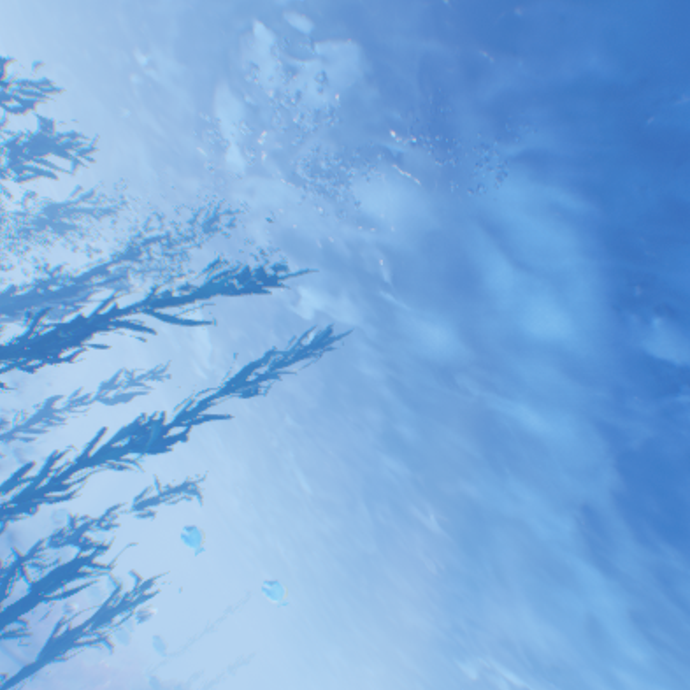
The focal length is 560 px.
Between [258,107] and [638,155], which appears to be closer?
[638,155]

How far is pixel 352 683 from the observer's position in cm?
4038

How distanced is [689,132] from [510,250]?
4.26 metres

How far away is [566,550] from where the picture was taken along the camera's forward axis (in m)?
14.2

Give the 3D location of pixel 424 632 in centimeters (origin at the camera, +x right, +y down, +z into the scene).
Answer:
(373, 1336, 2486)

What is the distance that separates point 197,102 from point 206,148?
1515 mm

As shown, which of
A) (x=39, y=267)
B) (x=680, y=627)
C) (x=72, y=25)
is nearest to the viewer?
(x=680, y=627)

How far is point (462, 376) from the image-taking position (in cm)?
1480

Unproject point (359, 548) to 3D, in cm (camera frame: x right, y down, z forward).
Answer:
(81, 993, 2681)

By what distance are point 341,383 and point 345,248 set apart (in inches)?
228

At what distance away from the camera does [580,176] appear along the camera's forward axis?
31.9 ft

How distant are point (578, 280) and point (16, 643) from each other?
20038 millimetres

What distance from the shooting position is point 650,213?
8907 mm

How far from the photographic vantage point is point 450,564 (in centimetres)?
1992

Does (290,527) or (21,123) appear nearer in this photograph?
(290,527)

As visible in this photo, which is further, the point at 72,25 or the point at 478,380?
the point at 72,25

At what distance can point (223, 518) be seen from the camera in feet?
164

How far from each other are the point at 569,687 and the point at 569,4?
18.8 meters

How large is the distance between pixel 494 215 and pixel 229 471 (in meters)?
33.2

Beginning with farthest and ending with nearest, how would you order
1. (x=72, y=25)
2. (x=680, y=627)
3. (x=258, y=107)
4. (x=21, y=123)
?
(x=21, y=123)
(x=72, y=25)
(x=258, y=107)
(x=680, y=627)

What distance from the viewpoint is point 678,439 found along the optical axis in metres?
10.0

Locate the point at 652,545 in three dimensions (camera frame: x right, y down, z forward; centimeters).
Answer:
(701, 456, 1162)

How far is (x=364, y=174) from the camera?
14749 millimetres
